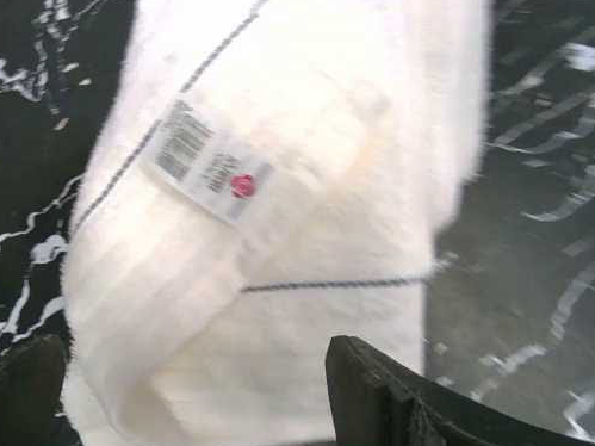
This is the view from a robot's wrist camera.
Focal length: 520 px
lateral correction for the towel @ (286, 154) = right
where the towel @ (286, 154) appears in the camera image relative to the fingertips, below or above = above
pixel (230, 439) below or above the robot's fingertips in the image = below
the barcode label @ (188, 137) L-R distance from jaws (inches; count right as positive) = -0.1
